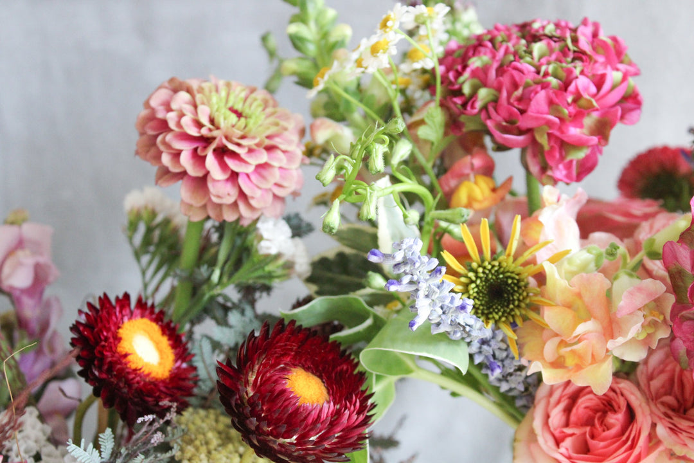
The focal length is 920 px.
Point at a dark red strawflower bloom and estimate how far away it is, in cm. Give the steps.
Pixel: (132, 358)
Edge pixels: (87, 303), (181, 409)
Apparent size = √((181 − 87)² + (409 − 303)²) = 142 px
Real size ≈ 4.8 cm
Distance = focal length × real size / apparent size = 920 × 4.8 / 142 = 31.1 cm
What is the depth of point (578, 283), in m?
0.295
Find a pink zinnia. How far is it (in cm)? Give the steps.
Pixel: (222, 148)
Edge pixels: (144, 108), (300, 187)
Apparent size = √((300 − 144)² + (187 − 108)²) = 175 px
Real size ≈ 6.4 cm
Distance = focal length × real size / apparent size = 920 × 6.4 / 175 = 33.6 cm
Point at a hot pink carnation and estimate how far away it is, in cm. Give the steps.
Pixel: (543, 92)
Edge pixels: (441, 72), (640, 112)
Apparent size = √((640 − 441)² + (112 − 72)²) = 203 px
Real size ≈ 7.3 cm
Distance = focal length × real size / apparent size = 920 × 7.3 / 203 = 33.1 cm
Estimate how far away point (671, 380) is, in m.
0.305
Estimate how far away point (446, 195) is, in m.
0.355
